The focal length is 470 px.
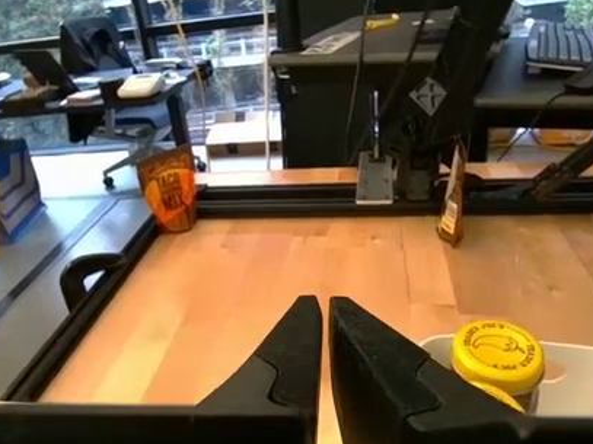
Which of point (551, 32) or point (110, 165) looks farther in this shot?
point (110, 165)

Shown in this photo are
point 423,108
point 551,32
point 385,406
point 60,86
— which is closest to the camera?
point 385,406

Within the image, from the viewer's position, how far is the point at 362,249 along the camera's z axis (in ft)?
1.93

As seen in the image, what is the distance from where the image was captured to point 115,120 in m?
2.97

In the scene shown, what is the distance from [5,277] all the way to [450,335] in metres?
2.49

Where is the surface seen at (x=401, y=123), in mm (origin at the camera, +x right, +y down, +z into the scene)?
(134, -127, 619)

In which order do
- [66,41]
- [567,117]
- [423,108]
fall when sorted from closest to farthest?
[423,108]
[567,117]
[66,41]

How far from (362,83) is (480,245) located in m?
0.49

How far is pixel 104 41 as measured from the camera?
2958 mm

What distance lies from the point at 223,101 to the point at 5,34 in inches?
60.24

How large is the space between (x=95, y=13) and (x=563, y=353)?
3.51 metres

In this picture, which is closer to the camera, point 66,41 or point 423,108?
point 423,108

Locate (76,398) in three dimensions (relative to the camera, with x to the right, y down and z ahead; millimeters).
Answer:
(-199, 159, 407)

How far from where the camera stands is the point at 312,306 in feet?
0.32

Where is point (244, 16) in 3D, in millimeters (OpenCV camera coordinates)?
(-361, -1393, 3220)

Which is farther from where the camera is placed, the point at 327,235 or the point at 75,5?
the point at 75,5

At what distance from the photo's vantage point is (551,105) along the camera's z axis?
0.83 metres

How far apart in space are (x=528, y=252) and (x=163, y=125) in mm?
2752

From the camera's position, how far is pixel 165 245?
636 mm

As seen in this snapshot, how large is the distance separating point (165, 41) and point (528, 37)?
2.75 m

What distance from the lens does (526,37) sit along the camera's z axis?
120.6 centimetres

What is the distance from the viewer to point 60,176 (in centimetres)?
324.3

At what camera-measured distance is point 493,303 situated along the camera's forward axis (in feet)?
1.58
